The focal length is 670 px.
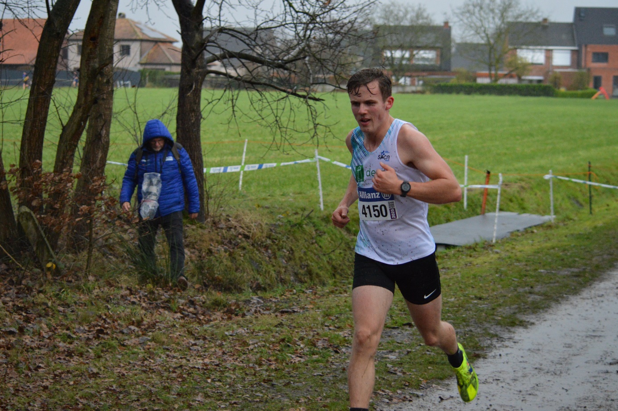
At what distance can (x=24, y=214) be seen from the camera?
6.90m

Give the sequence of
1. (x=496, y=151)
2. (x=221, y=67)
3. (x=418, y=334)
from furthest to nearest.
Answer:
(x=496, y=151)
(x=221, y=67)
(x=418, y=334)

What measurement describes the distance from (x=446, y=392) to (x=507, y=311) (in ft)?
9.33

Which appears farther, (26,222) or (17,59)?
(17,59)

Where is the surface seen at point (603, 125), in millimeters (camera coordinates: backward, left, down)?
(-40125, -17688, -4786)

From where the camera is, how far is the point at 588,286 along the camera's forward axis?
895cm

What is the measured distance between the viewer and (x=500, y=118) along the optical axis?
141 ft

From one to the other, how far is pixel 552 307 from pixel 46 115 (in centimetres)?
613

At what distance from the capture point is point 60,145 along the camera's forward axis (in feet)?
24.1

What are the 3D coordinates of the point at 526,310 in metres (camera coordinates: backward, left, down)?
(-7.61, -2.48, 1.19)

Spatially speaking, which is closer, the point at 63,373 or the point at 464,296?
the point at 63,373

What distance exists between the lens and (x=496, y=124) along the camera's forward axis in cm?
3928

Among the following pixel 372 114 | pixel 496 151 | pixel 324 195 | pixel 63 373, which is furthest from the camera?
pixel 496 151

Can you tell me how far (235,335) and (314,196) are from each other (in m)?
8.09

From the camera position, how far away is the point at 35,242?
22.8ft

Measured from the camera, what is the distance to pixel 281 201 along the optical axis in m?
13.2

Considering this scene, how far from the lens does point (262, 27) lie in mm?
9414

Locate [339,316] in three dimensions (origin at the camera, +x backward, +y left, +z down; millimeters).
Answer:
(-7277, -332, 1203)

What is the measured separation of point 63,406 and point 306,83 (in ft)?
21.0

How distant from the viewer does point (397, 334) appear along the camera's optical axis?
6.59 meters

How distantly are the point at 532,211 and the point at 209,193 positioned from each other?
33.0ft

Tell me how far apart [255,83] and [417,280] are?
601 cm

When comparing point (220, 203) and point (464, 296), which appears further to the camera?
point (220, 203)
